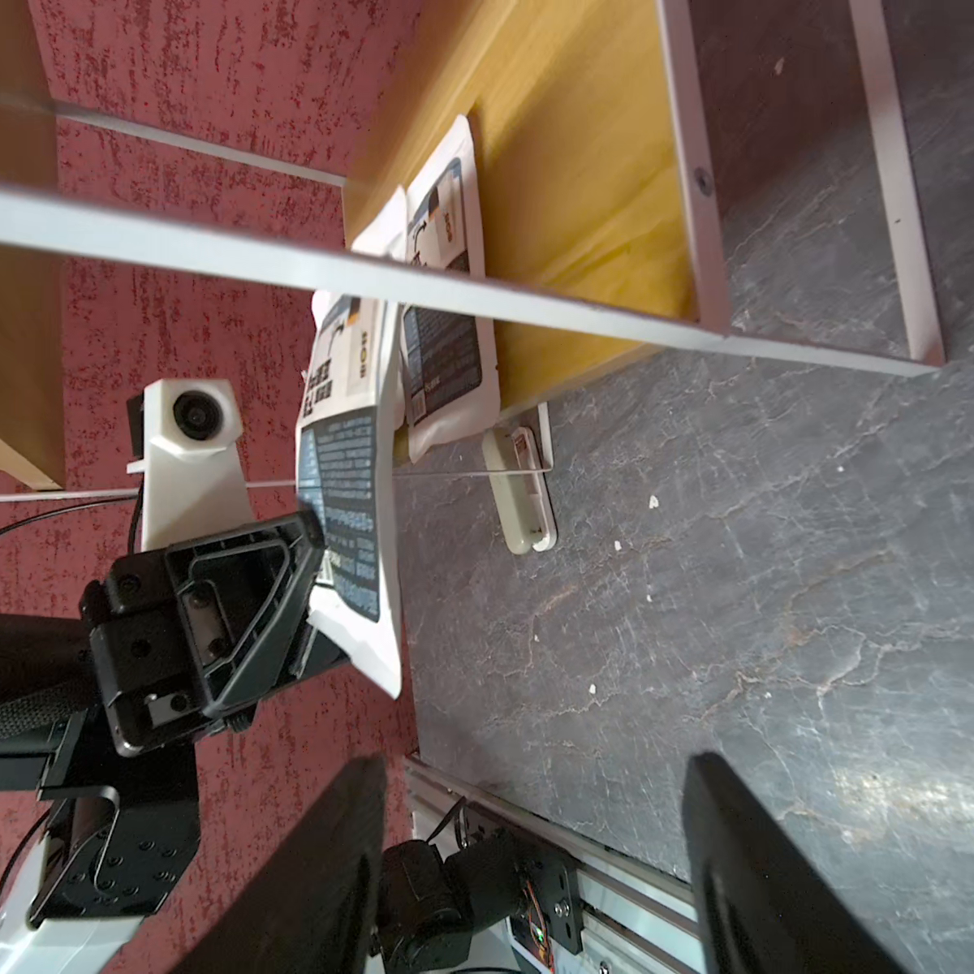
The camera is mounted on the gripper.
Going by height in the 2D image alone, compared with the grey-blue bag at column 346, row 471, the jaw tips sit lower.
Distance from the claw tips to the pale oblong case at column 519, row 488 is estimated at 37.1 centimeters.
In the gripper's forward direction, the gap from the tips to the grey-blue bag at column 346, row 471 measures 7.9 centimeters.
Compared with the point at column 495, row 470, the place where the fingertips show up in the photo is lower.
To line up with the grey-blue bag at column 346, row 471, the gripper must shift left.
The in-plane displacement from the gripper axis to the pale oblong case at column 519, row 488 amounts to 0.8 centimeters left and 12.6 centimeters down.
